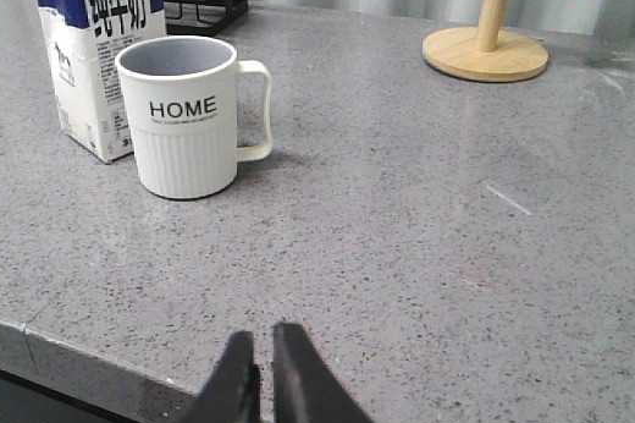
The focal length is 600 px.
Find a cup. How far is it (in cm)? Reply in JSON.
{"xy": [178, 80], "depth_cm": 35.2}
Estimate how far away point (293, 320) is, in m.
0.316
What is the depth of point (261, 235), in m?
0.382
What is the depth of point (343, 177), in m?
0.438
